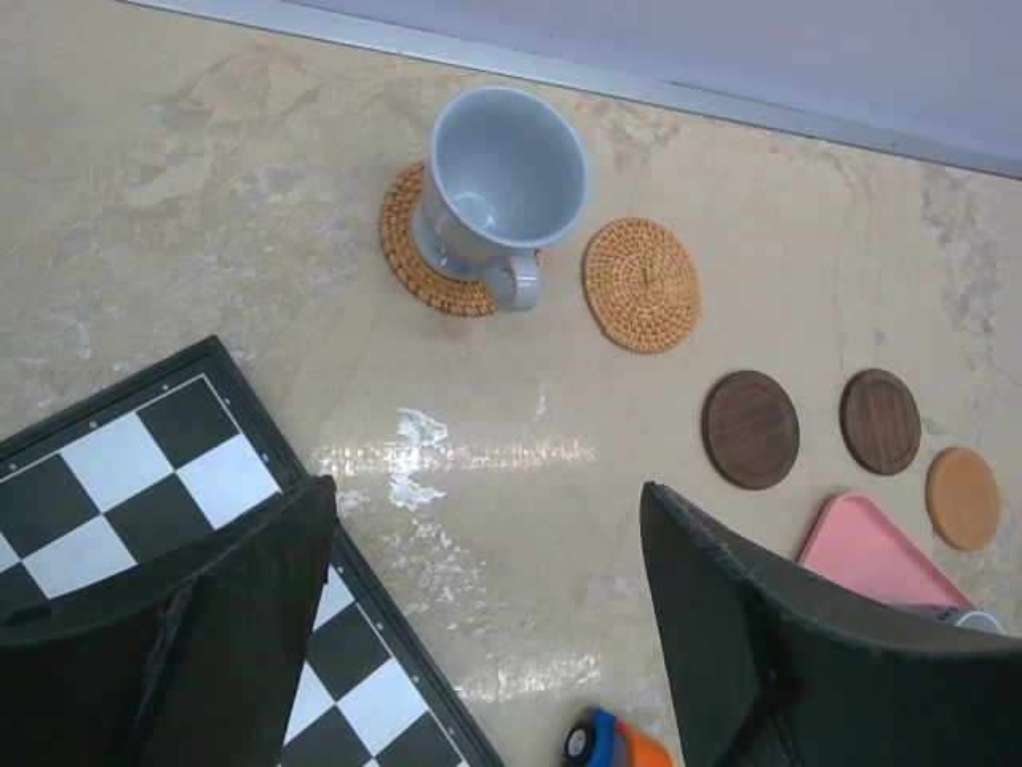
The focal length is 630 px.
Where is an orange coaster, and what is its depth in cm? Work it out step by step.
Location: (963, 496)
Edge pixels: (963, 448), (963, 548)
Apparent span = 548 - 448 = 100 px
Physical span ≈ 8.9 cm
Distance = focal length · physical span / apparent span = 630 · 8.9 / 100 = 56.1 cm
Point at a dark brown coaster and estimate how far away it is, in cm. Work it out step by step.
Location: (751, 419)
Edge pixels: (751, 371), (751, 488)
Apparent span = 488 - 371 = 117 px
Physical span ≈ 8.8 cm
Distance = focal length · physical span / apparent span = 630 · 8.8 / 117 = 47.4 cm
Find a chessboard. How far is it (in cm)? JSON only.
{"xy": [150, 464], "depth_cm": 30.2}
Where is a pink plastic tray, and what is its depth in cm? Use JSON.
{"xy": [856, 547], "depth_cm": 49.4}
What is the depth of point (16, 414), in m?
0.301
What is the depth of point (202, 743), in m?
0.083
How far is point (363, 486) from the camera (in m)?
0.360
